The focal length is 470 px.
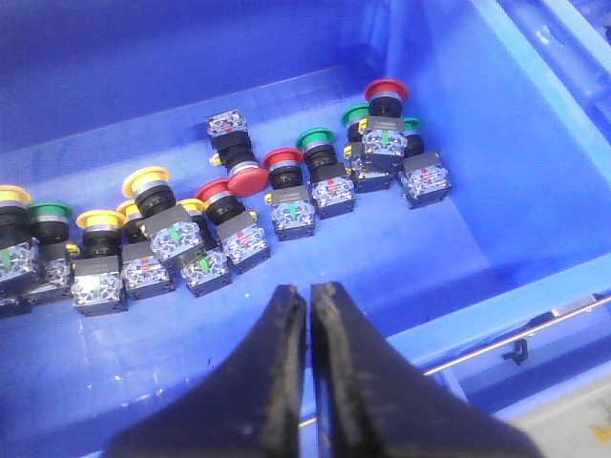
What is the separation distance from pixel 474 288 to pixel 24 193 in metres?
0.363

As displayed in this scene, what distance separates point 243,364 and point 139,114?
425 mm

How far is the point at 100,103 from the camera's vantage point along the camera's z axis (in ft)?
1.403

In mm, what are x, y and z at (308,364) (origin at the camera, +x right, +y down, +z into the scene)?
(1, 45, 136)

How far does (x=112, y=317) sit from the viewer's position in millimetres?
375

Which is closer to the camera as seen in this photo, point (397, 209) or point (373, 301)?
point (373, 301)

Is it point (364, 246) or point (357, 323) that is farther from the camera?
point (364, 246)

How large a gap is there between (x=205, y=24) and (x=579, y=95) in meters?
0.288

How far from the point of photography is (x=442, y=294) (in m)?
0.391

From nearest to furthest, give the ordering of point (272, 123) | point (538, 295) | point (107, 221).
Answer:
point (538, 295) < point (107, 221) < point (272, 123)

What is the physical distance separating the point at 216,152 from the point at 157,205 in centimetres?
10.3

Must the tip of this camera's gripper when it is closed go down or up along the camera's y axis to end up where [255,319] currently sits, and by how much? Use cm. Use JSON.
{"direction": "down", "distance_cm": 5.6}

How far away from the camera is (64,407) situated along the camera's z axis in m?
0.346

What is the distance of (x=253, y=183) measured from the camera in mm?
413

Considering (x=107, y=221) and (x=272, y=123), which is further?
(x=272, y=123)

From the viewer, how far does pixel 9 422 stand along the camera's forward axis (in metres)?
0.339

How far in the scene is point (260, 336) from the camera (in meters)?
0.086

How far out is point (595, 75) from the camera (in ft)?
1.021

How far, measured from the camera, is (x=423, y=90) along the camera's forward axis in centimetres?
41.4

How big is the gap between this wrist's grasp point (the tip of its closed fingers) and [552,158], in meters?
0.244

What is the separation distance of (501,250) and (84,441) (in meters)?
0.343

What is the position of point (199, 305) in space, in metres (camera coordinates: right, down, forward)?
(-0.087, 0.078, 0.384)

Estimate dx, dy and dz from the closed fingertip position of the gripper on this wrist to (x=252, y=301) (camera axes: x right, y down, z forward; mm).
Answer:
(-44, 42, 271)

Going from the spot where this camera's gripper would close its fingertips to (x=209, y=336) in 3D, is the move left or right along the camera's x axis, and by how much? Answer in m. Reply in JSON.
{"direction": "left", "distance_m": 0.076}

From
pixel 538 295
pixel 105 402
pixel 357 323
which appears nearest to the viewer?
pixel 357 323

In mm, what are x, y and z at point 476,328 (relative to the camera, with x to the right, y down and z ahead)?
(80, 56, 222)

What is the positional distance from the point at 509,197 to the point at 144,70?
317mm
